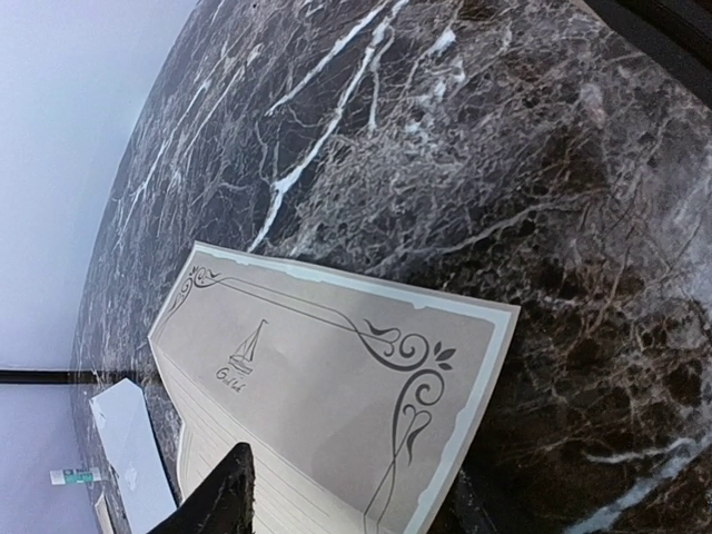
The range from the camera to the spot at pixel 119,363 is 34.9 centimeters.
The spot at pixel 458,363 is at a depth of 9.6 centimeters.
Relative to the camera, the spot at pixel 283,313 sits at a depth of 14.1 centimeters.
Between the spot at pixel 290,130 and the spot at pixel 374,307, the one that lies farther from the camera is the spot at pixel 290,130.
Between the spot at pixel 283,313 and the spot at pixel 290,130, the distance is 8.1 centimeters.
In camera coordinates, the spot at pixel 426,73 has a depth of 11.3 centimeters.
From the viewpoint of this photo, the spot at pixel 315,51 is 15.6 centimeters away.
